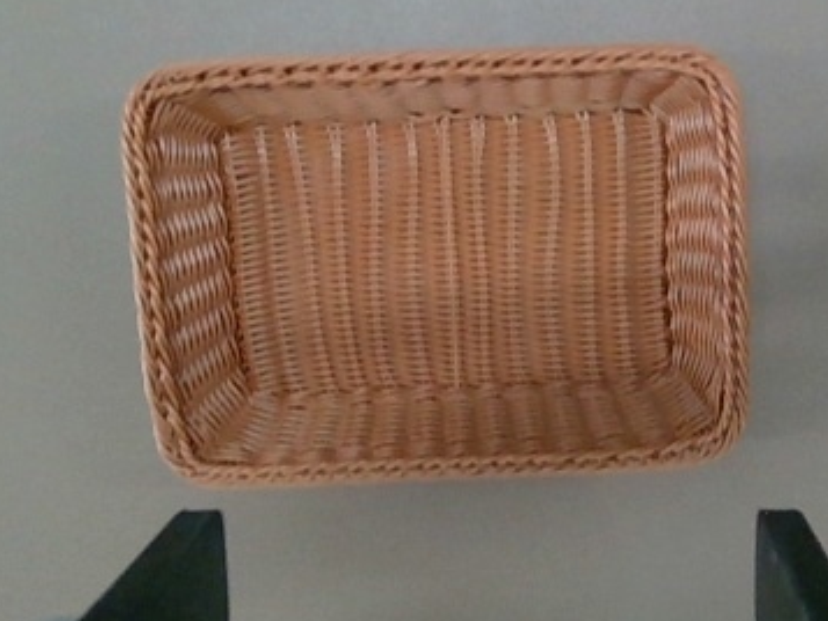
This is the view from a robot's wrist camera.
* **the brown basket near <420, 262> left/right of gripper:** left
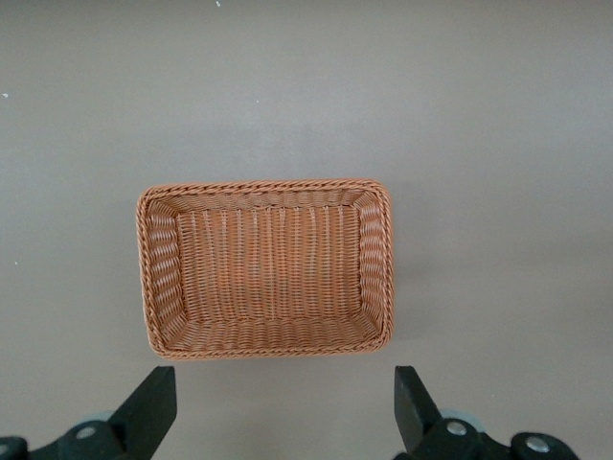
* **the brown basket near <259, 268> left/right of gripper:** left
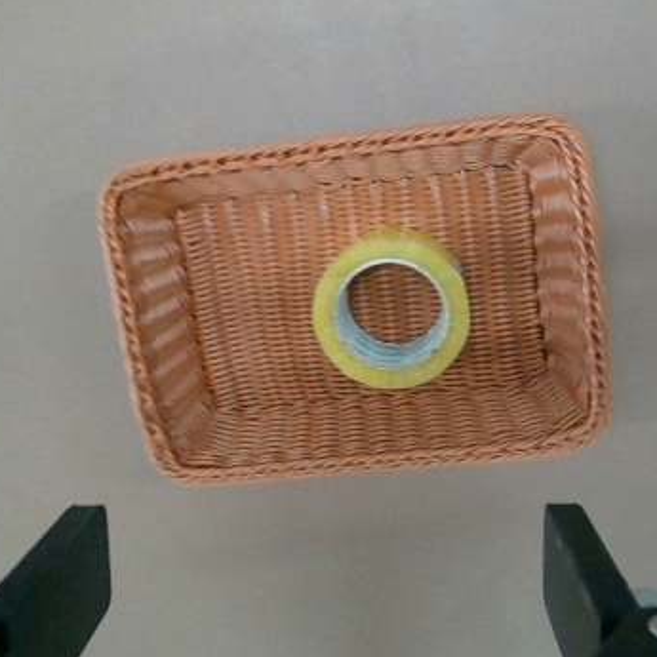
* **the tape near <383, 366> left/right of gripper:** right
